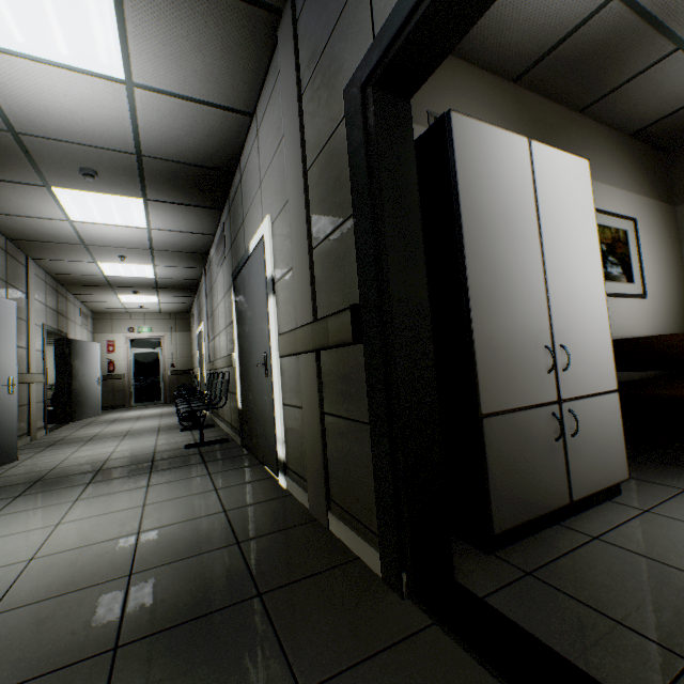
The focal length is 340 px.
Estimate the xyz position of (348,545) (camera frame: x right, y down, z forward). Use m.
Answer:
(0.04, 1.03, 1.73)

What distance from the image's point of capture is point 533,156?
1.94 meters

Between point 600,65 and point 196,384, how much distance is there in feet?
34.7

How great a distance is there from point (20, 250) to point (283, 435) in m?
6.45

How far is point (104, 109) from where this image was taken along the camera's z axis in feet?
9.78

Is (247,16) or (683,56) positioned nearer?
(247,16)

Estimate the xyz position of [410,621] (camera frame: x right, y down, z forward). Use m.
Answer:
(0.24, 0.99, 1.21)

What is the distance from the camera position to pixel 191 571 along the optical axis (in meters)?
1.62

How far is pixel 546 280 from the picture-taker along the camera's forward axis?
1.89m

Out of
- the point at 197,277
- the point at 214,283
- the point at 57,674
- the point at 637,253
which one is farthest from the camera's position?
the point at 197,277

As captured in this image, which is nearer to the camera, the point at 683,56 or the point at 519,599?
the point at 519,599

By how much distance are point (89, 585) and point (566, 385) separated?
8.45 ft

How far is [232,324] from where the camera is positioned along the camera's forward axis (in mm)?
4699

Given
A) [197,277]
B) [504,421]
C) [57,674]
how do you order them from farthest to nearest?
[197,277] > [504,421] > [57,674]

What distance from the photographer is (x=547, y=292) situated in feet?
6.18

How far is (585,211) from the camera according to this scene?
2133mm

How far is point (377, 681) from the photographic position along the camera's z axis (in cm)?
99

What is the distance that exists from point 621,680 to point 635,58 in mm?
4180

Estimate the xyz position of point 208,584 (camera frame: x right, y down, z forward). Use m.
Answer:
(-0.59, 1.07, 1.51)

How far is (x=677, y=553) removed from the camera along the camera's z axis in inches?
58.4

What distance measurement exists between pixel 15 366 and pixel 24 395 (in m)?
2.01

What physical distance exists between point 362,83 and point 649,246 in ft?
13.9
